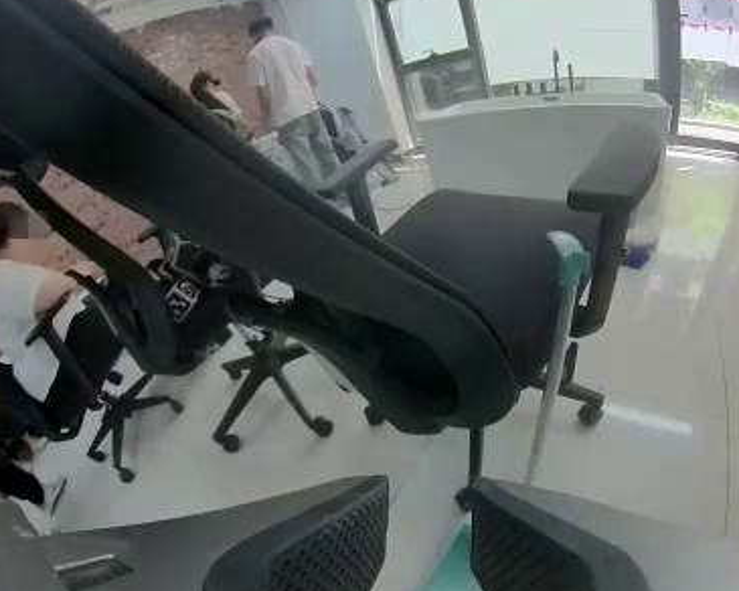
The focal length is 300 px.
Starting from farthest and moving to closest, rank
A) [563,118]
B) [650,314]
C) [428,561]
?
1. [563,118]
2. [650,314]
3. [428,561]

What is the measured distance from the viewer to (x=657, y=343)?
1195 millimetres

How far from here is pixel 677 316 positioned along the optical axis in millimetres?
1240

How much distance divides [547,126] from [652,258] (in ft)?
4.170

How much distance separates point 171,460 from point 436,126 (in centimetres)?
338.7

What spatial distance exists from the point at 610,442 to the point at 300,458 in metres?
1.497

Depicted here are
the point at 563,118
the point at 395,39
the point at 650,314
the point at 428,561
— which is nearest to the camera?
the point at 428,561

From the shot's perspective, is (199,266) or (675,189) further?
(675,189)

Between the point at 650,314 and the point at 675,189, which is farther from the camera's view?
the point at 675,189

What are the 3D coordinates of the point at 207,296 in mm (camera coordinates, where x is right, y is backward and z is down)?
(-613, -1136, -3)

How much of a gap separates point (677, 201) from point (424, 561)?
3464mm

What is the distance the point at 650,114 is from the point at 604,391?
1.880 meters

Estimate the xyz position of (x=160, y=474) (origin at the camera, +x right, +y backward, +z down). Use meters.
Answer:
(-1.421, -1.696, 1.122)

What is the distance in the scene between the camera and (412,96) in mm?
5064

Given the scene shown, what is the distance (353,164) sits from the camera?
42.25 inches

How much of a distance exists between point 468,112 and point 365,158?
6.221 ft

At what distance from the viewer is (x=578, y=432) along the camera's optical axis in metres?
1.074

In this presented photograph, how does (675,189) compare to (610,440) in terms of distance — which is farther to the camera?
(675,189)

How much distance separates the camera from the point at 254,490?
4.643 ft

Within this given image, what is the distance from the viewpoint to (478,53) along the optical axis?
389.9 centimetres

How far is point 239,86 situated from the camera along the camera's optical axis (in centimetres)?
503.2

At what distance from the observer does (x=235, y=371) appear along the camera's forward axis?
207.7 centimetres

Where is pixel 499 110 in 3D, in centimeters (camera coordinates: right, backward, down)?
(98.4, -217.0, -152.6)
